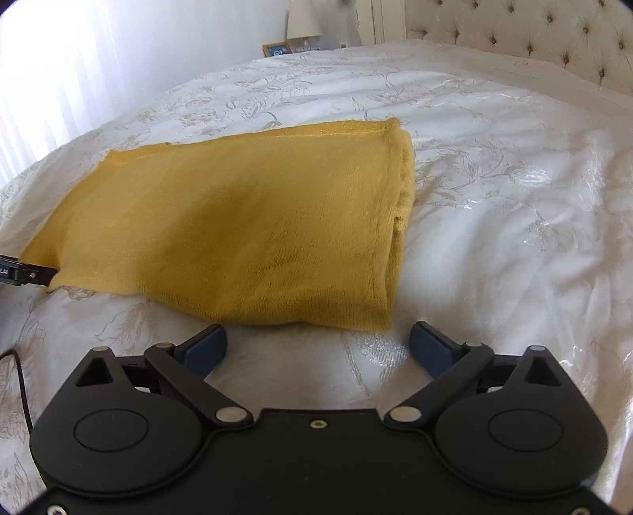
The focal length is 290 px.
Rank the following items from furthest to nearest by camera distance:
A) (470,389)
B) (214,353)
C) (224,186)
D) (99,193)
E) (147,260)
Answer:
(99,193), (224,186), (147,260), (214,353), (470,389)

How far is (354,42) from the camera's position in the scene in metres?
1.344

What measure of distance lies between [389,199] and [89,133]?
788mm

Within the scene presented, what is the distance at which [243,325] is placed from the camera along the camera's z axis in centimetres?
13.5

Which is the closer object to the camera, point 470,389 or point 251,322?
point 470,389

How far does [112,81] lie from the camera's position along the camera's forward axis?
3.219 feet

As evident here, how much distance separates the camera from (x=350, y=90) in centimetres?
42.8

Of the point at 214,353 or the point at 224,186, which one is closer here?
the point at 214,353

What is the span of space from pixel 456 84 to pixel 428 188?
344 mm

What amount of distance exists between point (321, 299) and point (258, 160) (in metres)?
0.174

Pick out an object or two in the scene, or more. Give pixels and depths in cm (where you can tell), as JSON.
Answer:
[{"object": "tufted headboard", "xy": [533, 35]}, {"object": "lamp", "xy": [302, 20], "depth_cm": 128.5}, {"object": "garment", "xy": [245, 230], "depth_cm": 18.1}, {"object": "black cable", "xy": [21, 385]}, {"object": "bedspread", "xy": [514, 197], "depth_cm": 20.3}]

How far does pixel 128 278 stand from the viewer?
0.516ft

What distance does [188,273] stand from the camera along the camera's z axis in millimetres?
156

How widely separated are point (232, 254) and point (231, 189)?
0.076 metres

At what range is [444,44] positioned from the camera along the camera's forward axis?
0.733 metres

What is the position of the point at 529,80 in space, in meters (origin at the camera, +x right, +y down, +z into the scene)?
(0.493, -0.419, 0.470)

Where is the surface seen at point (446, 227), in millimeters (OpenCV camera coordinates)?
(81, -20, 178)

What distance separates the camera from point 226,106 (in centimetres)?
44.9
